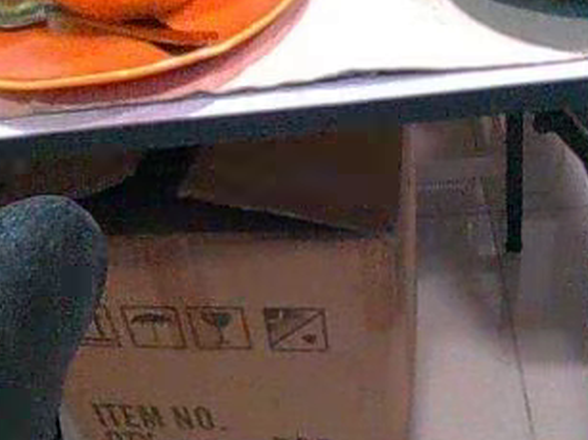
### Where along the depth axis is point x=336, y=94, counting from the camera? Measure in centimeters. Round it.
35 centimeters

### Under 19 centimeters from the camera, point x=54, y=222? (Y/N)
Y

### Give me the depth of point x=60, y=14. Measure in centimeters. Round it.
43 centimeters

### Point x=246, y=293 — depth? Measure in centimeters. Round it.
61 centimeters

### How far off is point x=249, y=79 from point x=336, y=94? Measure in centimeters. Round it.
4 centimeters

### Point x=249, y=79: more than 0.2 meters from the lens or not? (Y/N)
Y

